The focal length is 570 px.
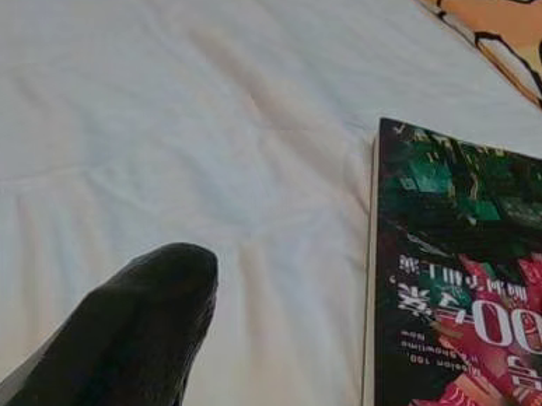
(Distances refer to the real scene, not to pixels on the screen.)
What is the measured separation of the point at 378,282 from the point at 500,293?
58 mm

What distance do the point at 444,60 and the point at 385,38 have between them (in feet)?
0.174

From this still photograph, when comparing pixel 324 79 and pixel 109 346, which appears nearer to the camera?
pixel 109 346

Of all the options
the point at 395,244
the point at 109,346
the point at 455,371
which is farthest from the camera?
the point at 395,244

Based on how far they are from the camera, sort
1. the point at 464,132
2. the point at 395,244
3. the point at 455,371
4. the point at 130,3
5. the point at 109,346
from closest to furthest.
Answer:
the point at 109,346 → the point at 455,371 → the point at 395,244 → the point at 464,132 → the point at 130,3

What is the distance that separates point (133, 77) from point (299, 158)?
0.126 meters

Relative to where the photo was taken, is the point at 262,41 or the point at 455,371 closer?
the point at 455,371

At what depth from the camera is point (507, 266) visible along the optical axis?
0.851 feet

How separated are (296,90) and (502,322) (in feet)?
0.708

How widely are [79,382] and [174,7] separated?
440 millimetres

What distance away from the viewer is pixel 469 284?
247 mm

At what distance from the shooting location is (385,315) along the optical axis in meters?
0.227

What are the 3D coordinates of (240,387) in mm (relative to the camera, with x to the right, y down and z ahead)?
(-11, 68, 213)

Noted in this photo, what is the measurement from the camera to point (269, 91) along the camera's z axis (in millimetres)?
383

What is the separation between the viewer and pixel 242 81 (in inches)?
15.33

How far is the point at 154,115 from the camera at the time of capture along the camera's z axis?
0.347 meters

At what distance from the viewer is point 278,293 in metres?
0.249

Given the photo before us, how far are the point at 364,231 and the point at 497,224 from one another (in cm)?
6.9

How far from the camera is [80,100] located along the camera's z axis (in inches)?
13.84

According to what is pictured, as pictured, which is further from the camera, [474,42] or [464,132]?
[474,42]

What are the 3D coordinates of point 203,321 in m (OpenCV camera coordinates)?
(-0.011, 0.020, 0.099)

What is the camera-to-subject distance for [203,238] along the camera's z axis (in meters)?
0.273

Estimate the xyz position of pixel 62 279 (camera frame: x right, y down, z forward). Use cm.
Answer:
(-8.5, 3.2, 24.7)
